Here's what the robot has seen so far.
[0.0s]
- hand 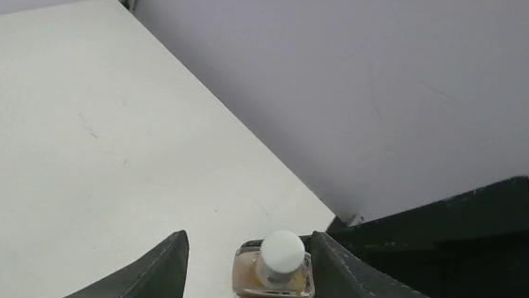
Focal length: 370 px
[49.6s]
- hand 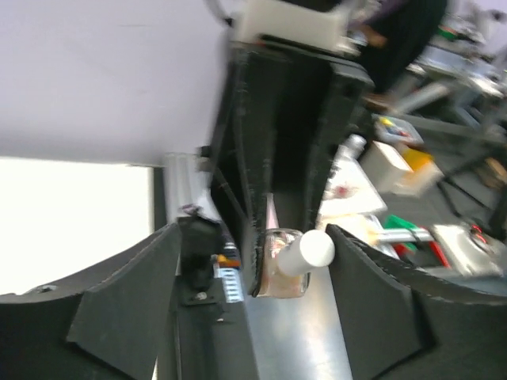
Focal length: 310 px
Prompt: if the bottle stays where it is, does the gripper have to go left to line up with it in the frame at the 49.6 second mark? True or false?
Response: False

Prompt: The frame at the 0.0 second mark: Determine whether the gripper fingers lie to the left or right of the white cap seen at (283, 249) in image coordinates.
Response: left

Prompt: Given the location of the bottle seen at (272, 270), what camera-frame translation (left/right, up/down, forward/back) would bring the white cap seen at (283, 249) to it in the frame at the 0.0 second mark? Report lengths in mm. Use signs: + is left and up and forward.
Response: 4, -7, -1

